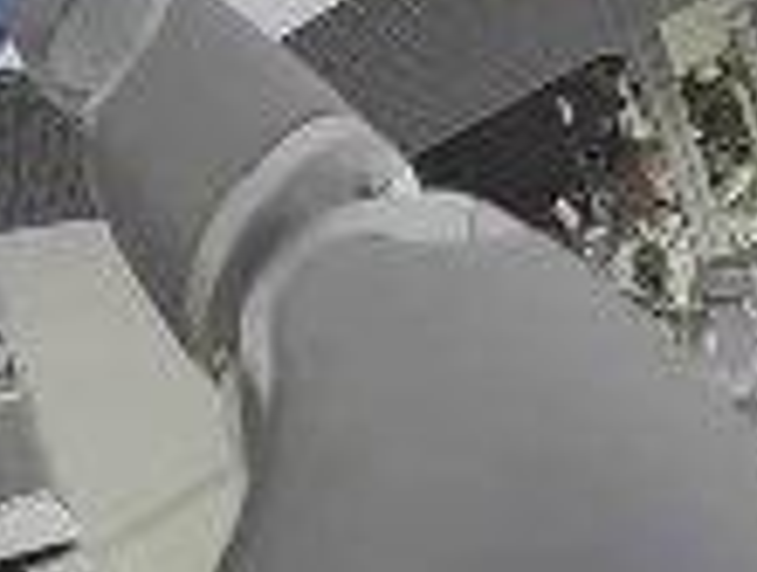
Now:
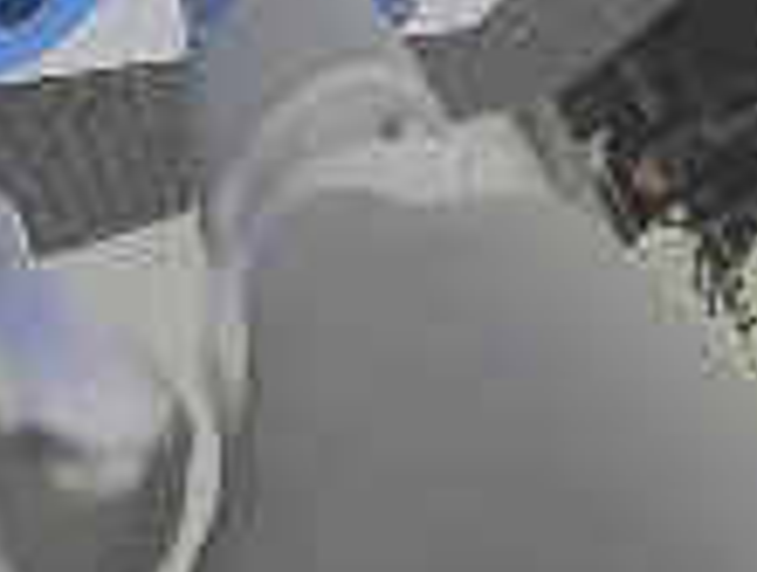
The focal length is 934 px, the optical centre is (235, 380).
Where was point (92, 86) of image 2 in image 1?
out of view
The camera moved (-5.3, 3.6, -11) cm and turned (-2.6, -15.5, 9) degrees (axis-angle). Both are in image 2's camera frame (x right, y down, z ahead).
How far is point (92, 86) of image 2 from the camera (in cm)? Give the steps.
Match in image 1: out of view, so can't triangulate
Estimated depth ≈ 24.4 cm
